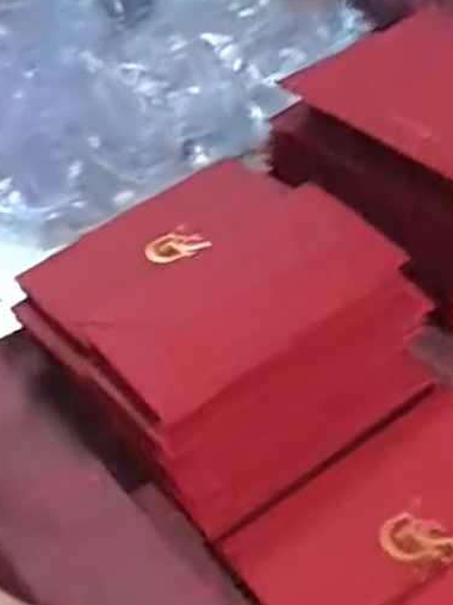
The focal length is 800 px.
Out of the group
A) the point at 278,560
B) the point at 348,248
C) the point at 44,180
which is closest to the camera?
the point at 278,560

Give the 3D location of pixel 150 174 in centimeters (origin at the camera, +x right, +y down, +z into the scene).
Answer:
(-4.8, -7.8, 52.5)

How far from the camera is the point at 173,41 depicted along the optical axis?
635mm

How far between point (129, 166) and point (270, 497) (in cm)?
25.1

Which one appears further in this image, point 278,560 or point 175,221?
point 175,221

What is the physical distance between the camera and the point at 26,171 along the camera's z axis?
1.692 ft

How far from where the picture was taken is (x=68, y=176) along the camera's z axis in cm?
50.3

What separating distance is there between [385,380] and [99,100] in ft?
0.936

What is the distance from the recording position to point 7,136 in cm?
54.1

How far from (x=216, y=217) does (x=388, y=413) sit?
0.129 meters

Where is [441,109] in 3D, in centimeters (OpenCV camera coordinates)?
(11.1, -9.7, 42.8)

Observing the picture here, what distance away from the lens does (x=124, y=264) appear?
1.319ft

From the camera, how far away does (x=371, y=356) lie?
1.229ft

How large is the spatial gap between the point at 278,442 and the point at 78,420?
99 millimetres

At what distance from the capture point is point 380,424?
0.373 metres

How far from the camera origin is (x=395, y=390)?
377mm

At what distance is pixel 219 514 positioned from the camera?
1.131 feet

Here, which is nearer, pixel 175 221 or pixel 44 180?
pixel 175 221

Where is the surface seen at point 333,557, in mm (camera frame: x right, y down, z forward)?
(46, 110, 333)

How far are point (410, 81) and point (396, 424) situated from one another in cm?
18.4

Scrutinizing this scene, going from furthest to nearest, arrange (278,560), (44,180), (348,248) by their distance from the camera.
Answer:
(44,180)
(348,248)
(278,560)

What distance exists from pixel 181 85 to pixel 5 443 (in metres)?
0.285
